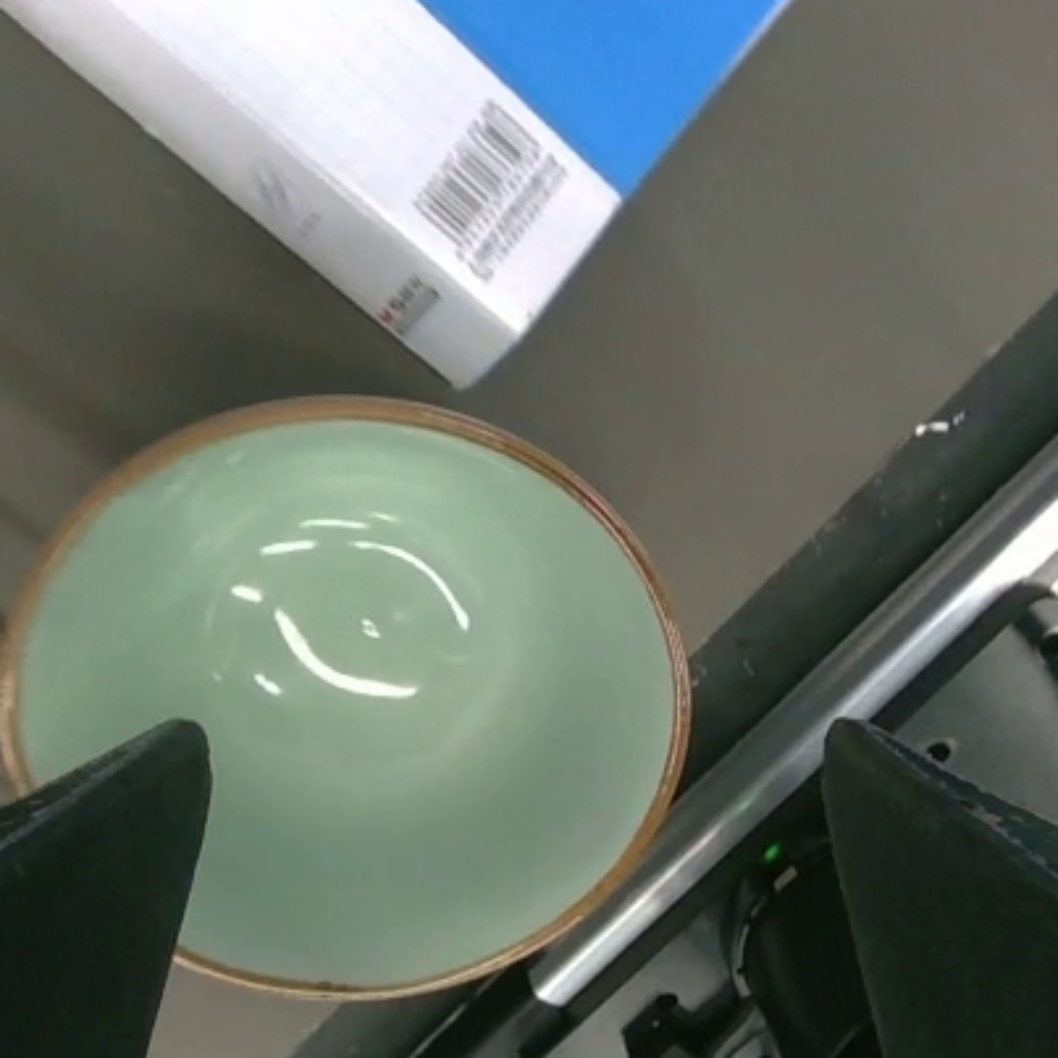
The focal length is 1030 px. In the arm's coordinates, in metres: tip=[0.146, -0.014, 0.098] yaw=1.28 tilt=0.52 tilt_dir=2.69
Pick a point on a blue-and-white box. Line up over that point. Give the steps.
Blue-and-white box: at (360, 119)
Going straight down, the gripper lands at: (487, 575)
Error right in the image ≈ -0.023 m
Error up in the image ≈ 0.087 m
Image right, in the arm's axes = (cos(yaw), sin(yaw)) = (cos(1.28), sin(1.28)) = (0.287, 0.958)
Image up, in the arm's axes = (-sin(yaw), cos(yaw)) = (-0.958, 0.287)
Move = error right × image right + error up × image up = -0.023 × (0.287, 0.958) + 0.087 × (-0.958, 0.287) = (-0.090, 0.003) m
Goal = tip + move = (0.146, -0.014) + (-0.090, 0.003) = (0.056, -0.011) m
Length of the move = √((-0.090)² + 0.003²) = 0.090 m
Lined up before moving (within 0.02 m)? 0.090 ≥ 0.02, so no
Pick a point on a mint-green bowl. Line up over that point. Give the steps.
Mint-green bowl: at (345, 683)
Going straight down, the gripper lands at: (487, 575)
Error right in the image ≈ -0.031 m
Error up in the image ≈ -0.028 m
Image right, in the arm's axes = (cos(yaw), sin(yaw)) = (cos(1.28), sin(1.28)) = (0.287, 0.958)
Image up, in the arm's axes = (-sin(yaw), cos(yaw)) = (-0.958, 0.287)
Move = error right × image right + error up × image up = -0.031 × (0.287, 0.958) + (-0.028) × (-0.958, 0.287) = (0.018, -0.038) m
Goal = tip + move = (0.146, -0.014) + (0.018, -0.038) = (0.164, -0.052) m
Length of the move = √(0.018² + (-0.038)²) = 0.042 m
Lined up before moving (within 0.02 m)? 0.042 ≥ 0.02, so no
